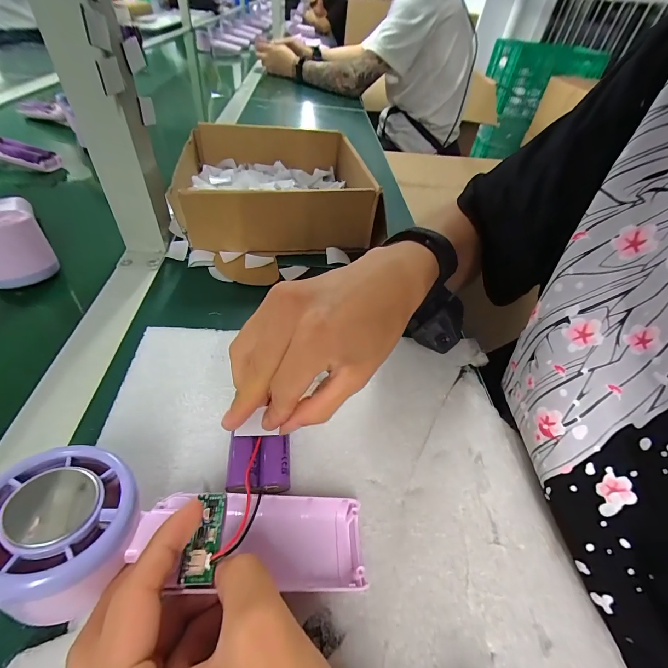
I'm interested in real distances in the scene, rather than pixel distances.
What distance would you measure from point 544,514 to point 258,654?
7.19 inches

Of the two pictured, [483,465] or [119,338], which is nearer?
[483,465]

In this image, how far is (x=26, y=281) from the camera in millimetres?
305

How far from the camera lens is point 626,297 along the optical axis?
0.185m

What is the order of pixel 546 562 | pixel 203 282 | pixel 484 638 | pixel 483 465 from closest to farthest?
pixel 484 638
pixel 546 562
pixel 483 465
pixel 203 282

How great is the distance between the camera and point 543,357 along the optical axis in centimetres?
20.6

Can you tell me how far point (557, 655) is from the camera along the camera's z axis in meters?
0.160

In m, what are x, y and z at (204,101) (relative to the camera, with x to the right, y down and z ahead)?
(-0.638, -1.145, 1.669)

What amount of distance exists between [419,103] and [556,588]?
4.089 feet

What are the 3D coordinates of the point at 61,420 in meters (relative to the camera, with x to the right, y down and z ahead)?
(-0.182, 0.058, 0.227)

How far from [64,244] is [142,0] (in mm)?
1933

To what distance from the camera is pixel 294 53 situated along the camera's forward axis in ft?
3.343

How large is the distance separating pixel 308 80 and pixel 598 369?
3.677 feet

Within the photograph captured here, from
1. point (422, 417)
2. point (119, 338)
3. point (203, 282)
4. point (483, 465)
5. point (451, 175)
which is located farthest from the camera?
point (451, 175)

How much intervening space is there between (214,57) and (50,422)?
4.980ft

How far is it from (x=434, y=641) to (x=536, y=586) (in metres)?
0.063

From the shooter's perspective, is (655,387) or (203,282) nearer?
(655,387)

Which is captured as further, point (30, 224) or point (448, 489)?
point (30, 224)

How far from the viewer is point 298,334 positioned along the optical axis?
0.530 feet

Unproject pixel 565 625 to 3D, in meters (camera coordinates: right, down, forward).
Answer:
(0.115, 0.144, 0.168)

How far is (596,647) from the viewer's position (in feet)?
0.538

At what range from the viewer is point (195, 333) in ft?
0.908

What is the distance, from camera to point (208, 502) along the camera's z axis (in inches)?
6.80
